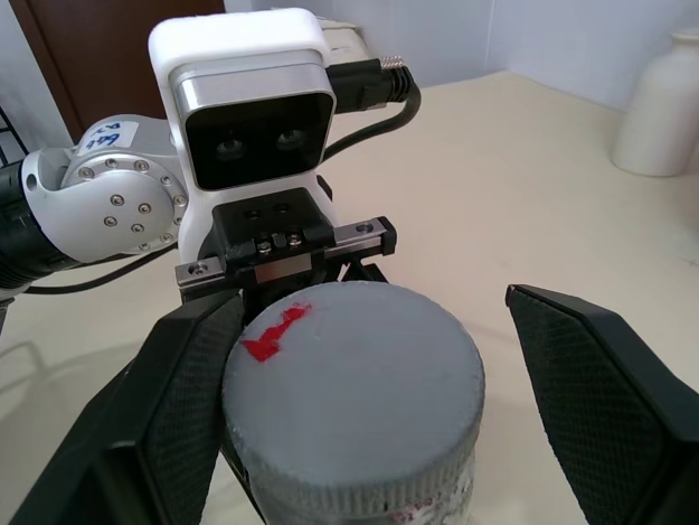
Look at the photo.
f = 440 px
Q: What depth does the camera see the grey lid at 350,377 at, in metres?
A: 0.080 metres
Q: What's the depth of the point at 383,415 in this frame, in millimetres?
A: 74 millimetres
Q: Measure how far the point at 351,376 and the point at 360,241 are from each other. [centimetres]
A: 8.1 centimetres
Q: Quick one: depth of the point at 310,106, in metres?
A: 0.121 metres
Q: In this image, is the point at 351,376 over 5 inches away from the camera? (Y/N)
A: N
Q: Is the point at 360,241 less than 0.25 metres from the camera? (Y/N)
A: Y
